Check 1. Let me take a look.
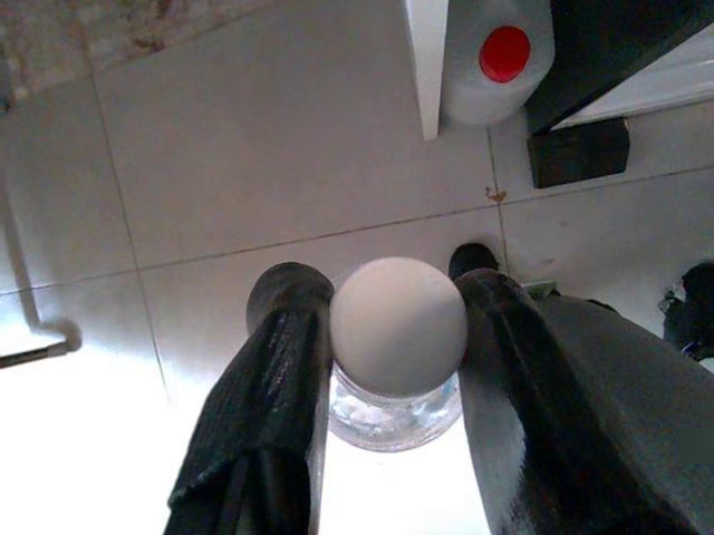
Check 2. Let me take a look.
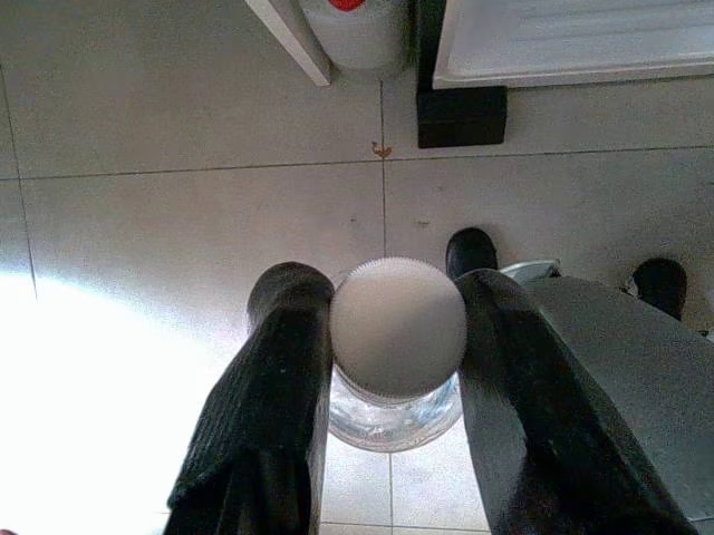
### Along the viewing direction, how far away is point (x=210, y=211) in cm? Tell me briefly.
Roughly 66 cm from the viewpoint.

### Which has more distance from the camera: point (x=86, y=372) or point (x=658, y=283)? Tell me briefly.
Point (x=86, y=372) is the farther one.

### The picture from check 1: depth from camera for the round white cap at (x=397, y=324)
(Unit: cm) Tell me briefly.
Depth: 8 cm.

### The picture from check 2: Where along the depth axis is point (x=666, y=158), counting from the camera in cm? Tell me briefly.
58 cm or so.

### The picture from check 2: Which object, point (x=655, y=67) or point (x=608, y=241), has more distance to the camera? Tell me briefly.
Point (x=608, y=241) lies farther out.

